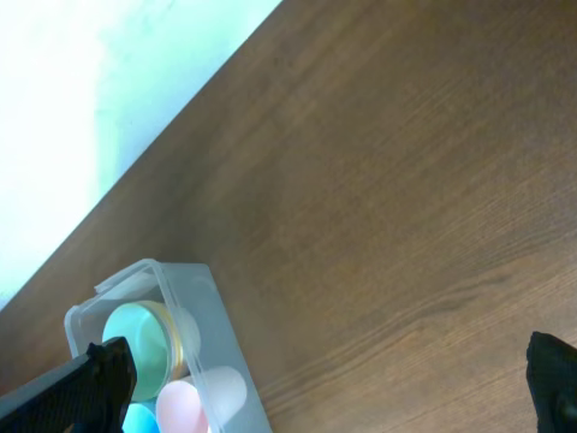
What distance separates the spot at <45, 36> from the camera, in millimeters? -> 400
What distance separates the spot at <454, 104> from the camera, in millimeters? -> 382
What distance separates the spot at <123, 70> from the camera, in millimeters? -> 475
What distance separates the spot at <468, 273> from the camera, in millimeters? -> 369
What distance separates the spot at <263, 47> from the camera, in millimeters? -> 508
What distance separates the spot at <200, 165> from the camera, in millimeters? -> 553
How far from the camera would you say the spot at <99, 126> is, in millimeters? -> 531
